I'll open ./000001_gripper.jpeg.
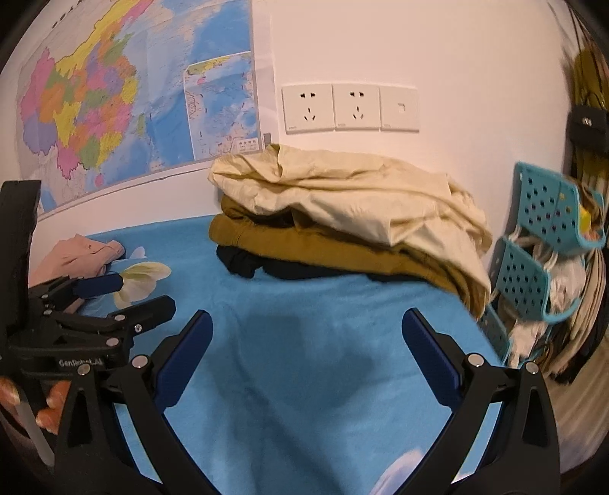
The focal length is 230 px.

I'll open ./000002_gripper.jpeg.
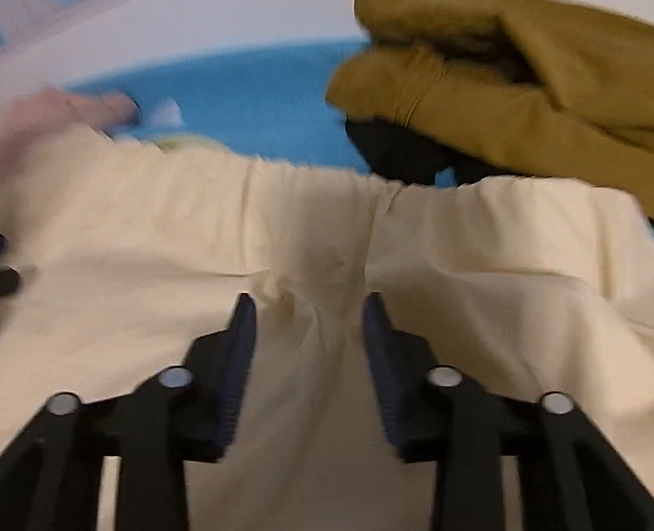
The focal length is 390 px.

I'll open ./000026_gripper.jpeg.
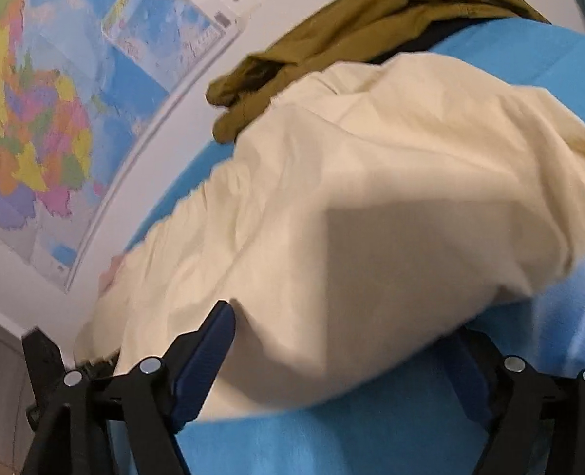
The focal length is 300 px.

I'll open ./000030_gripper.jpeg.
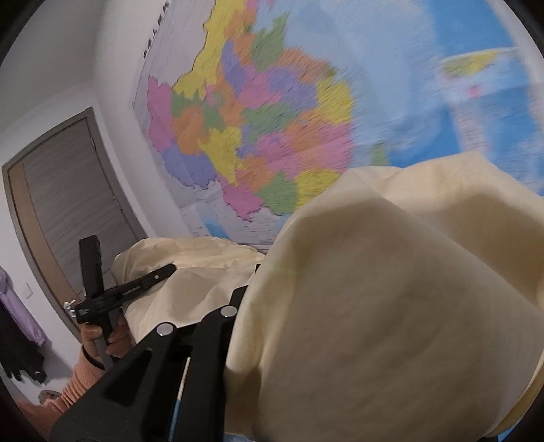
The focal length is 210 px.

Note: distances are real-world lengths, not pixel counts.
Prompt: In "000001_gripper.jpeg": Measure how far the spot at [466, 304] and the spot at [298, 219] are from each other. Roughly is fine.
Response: Approx. 0.26 m.

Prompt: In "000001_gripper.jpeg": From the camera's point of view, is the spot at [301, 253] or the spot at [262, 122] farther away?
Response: The spot at [262, 122].

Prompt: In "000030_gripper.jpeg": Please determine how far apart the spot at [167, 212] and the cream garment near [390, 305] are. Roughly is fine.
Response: Approx. 0.90 m.

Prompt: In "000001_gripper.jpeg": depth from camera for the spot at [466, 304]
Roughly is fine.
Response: Approx. 0.26 m.

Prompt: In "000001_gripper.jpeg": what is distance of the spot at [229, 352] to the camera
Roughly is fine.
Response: Approx. 0.22 m.

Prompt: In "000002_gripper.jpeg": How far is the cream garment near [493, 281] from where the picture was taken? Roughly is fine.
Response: Approx. 0.12 m.

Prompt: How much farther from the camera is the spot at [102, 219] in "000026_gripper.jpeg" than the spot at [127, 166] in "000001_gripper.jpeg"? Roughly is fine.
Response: 0.25 m.

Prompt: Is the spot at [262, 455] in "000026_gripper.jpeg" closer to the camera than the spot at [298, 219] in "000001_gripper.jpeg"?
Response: Yes.

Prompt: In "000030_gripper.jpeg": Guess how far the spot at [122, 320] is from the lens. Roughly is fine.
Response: Approx. 0.24 m.

